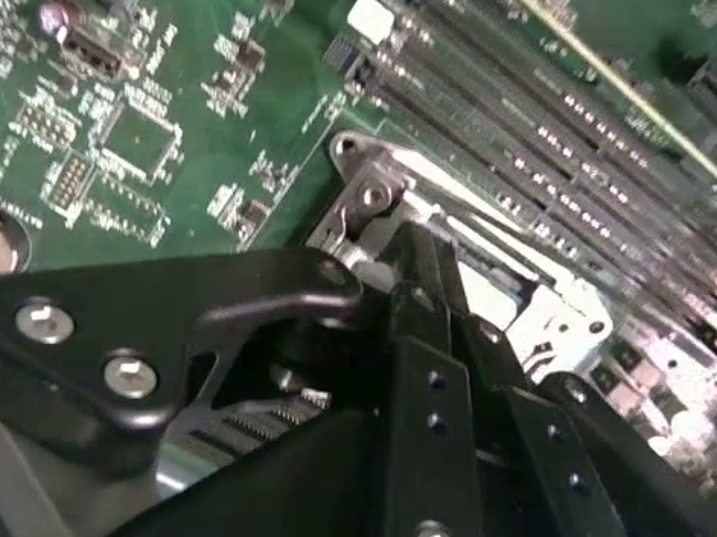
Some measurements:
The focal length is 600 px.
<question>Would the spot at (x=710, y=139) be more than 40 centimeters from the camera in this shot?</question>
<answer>No</answer>
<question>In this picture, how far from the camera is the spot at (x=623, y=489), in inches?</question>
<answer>3.8 inches.</answer>
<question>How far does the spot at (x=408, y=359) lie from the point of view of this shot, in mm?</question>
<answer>Looks like 94 millimeters.</answer>
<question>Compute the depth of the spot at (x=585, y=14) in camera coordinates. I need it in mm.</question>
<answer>It's roughly 153 millimeters from the lens.</answer>
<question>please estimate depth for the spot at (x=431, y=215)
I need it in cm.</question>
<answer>16.7 centimeters, roughly.</answer>
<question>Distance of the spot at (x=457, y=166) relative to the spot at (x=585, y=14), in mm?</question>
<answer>approx 49 millimeters</answer>
